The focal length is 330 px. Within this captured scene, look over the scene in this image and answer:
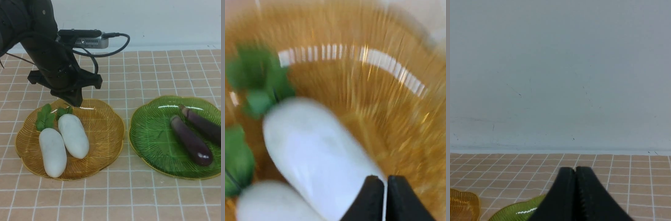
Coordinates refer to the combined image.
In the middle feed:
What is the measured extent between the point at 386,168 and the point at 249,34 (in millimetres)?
139

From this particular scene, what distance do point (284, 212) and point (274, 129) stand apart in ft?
0.169

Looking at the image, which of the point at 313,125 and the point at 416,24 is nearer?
the point at 313,125

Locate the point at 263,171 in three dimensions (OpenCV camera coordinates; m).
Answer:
(-0.053, 0.045, 0.253)

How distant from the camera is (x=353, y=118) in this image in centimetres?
25.3

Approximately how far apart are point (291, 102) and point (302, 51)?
0.044m

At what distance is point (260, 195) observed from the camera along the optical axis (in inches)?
8.38

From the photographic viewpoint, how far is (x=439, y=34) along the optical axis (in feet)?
0.819

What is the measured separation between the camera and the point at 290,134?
201mm

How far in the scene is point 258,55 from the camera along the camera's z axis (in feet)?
0.749

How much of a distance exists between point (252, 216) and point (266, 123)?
5.8cm

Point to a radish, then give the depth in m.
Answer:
(317,154), 0.202 m

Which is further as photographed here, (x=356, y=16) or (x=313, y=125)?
(x=356, y=16)

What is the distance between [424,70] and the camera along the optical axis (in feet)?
0.790

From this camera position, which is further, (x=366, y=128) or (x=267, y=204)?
(x=366, y=128)

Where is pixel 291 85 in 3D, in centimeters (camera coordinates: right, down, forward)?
(-3.1, -1.8, 24.5)

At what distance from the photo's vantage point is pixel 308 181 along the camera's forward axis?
20.6 centimetres

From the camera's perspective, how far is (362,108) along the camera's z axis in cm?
25.2
